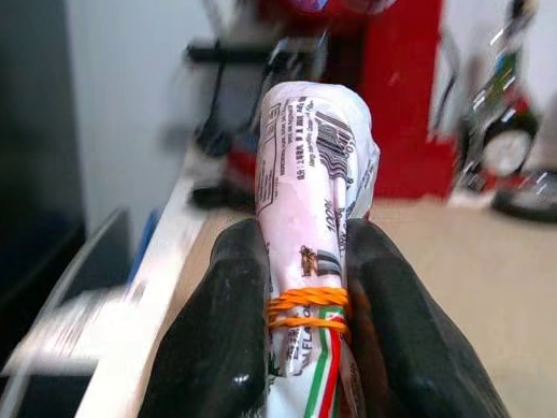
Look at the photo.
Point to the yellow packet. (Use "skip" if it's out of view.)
skip

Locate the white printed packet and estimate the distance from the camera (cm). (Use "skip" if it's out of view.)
(308, 182), 9.0 centimeters

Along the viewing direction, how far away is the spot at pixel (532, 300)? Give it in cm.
About 29.3 centimeters.

